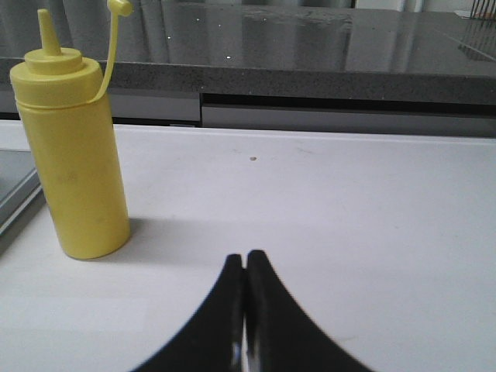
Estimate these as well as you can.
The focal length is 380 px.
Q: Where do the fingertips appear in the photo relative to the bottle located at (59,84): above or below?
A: below
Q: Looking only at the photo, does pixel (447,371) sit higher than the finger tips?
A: no
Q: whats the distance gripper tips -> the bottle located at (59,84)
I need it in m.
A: 0.211 m
